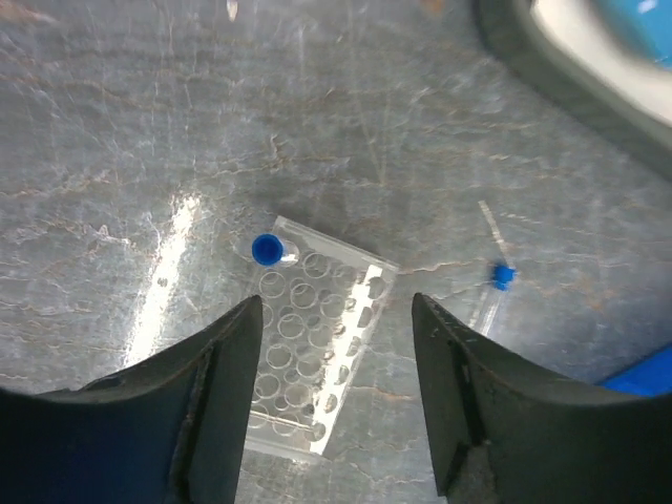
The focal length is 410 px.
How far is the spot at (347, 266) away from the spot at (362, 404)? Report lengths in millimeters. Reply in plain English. 101 millimeters or so.
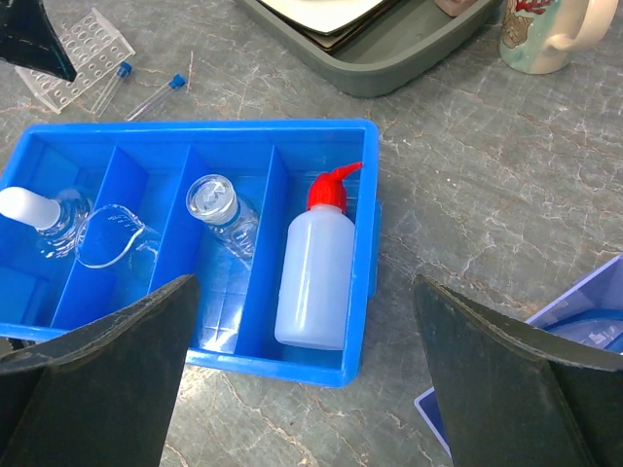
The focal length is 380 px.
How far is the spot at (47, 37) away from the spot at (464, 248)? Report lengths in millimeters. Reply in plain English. 447 millimeters or so.
